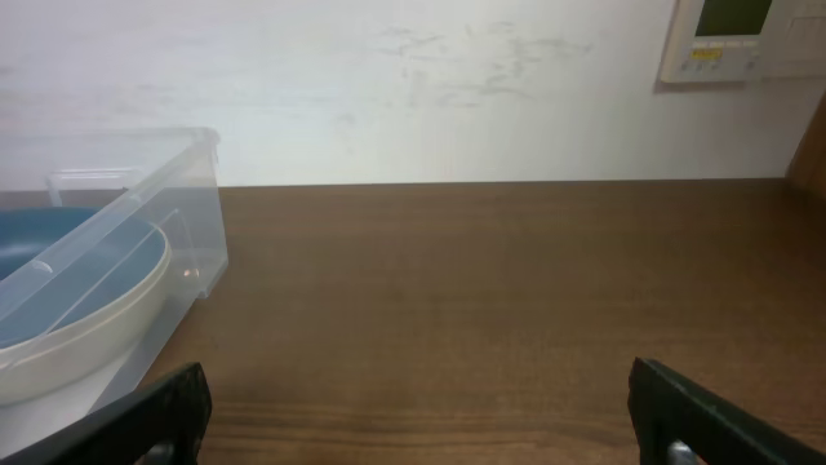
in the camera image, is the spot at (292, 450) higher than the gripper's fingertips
No.
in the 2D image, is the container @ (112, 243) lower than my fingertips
No.
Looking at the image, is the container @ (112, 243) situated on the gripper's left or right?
Left.
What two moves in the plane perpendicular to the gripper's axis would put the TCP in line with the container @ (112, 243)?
Left: 18.2 centimetres, then down: 4.1 centimetres.
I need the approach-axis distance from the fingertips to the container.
15.5 centimetres.
